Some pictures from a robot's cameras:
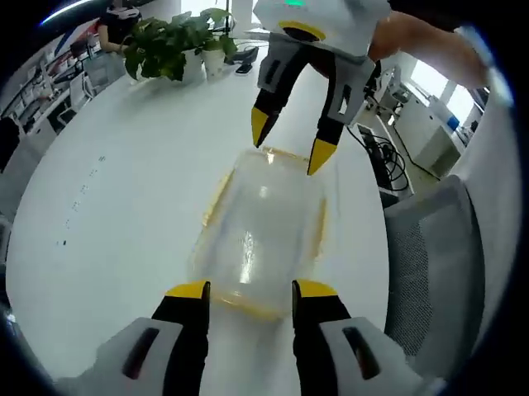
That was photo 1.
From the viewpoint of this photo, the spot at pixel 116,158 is 28.8cm away.
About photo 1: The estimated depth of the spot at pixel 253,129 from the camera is 18.2cm.
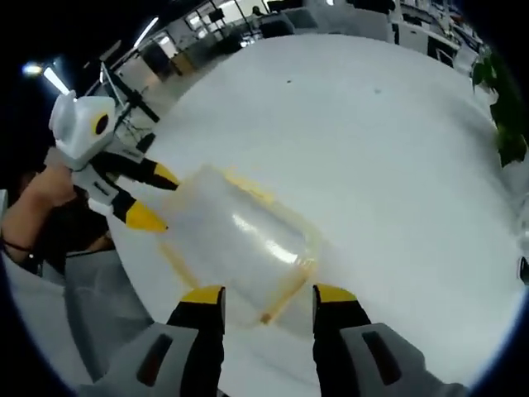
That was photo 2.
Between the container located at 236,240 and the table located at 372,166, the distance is 21.7cm.
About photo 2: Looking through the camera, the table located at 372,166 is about 21.1cm away.
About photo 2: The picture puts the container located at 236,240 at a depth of 23.1cm.
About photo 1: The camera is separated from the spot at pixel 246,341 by 16.0cm.
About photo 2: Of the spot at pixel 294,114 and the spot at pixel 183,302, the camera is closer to the spot at pixel 183,302.
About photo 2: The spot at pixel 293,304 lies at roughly 17.8cm from the camera.
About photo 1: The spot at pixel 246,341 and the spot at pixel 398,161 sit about 62.5cm from each other.
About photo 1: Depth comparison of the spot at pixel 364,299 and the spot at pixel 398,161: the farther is the spot at pixel 398,161.
